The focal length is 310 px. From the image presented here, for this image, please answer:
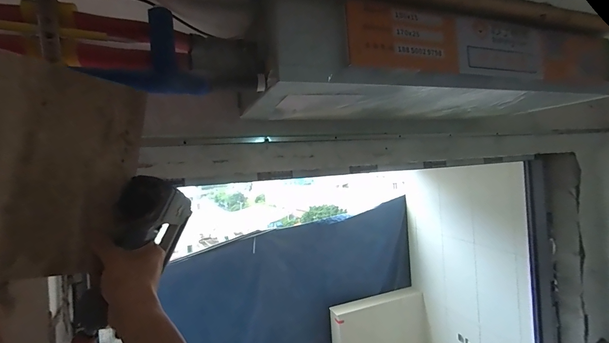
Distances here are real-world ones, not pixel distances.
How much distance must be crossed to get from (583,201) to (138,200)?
2523 millimetres

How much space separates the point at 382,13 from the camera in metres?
0.666

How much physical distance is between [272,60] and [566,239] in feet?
6.710

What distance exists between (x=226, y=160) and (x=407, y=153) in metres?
0.784

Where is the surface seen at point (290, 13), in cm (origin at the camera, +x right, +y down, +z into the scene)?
(-2.9, -32.0, 60.6)

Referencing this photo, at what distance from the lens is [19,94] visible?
0.350 m

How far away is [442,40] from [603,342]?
2148mm

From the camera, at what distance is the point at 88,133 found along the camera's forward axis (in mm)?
405

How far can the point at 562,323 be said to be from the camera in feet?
5.971

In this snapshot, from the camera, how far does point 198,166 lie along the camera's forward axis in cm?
100.7

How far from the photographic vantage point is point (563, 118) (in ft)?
5.250

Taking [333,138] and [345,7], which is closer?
[345,7]

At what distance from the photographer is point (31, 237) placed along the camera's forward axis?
0.363 metres

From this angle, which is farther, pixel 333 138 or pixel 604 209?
pixel 604 209

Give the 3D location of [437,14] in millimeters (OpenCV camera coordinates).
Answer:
(324, -382, 730)

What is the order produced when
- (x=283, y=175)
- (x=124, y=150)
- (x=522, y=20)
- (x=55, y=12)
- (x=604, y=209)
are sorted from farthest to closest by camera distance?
(x=604, y=209) → (x=283, y=175) → (x=522, y=20) → (x=55, y=12) → (x=124, y=150)

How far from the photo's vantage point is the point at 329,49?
0.630m

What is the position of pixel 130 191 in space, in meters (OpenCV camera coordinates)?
(-0.228, 0.026, 0.399)

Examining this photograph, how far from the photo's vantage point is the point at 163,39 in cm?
62.9

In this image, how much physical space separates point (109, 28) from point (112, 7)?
0.042m

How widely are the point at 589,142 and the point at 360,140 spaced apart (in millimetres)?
1410

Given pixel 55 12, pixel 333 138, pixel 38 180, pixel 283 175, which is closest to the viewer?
pixel 38 180
